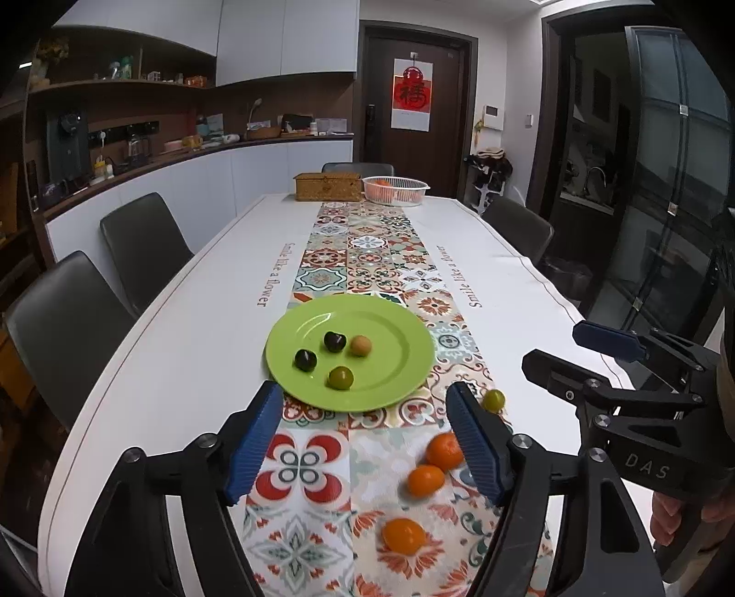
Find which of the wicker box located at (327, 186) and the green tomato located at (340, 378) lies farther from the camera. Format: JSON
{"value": "wicker box"}
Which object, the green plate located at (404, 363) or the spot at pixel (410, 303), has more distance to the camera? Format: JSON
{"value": "spot at pixel (410, 303)"}
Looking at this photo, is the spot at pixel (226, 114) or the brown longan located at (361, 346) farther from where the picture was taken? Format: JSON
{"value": "spot at pixel (226, 114)"}
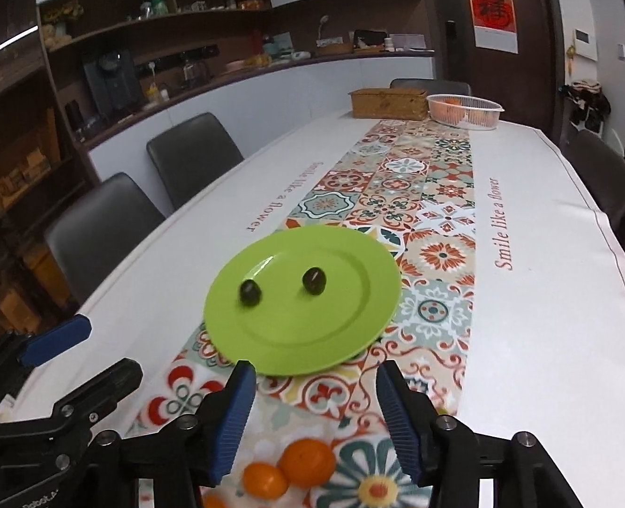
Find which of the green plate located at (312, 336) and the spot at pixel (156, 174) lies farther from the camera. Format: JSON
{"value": "spot at pixel (156, 174)"}
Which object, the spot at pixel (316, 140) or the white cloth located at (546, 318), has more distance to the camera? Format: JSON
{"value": "spot at pixel (316, 140)"}
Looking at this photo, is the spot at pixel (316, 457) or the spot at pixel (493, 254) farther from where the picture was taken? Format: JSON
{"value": "spot at pixel (493, 254)"}
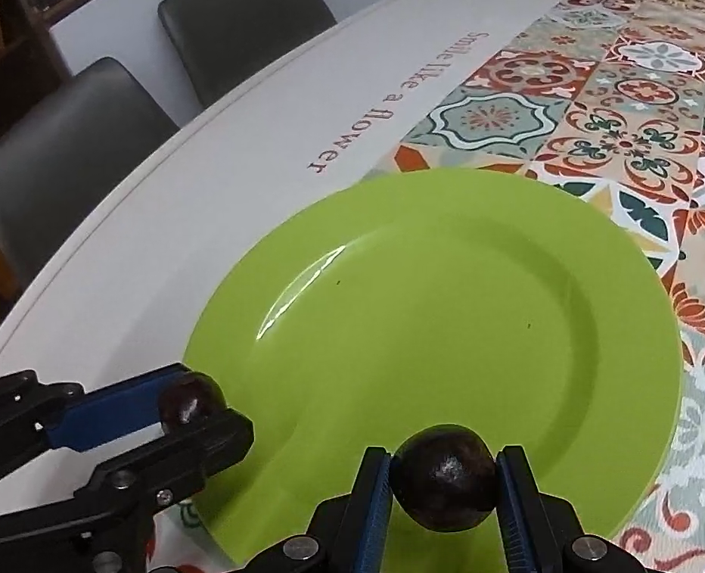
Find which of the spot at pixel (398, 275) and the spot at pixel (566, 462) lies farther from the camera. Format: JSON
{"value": "spot at pixel (398, 275)"}
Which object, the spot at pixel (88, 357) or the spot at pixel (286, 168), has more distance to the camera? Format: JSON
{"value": "spot at pixel (286, 168)"}
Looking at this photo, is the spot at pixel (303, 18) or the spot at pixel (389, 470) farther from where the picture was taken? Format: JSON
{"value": "spot at pixel (303, 18)"}
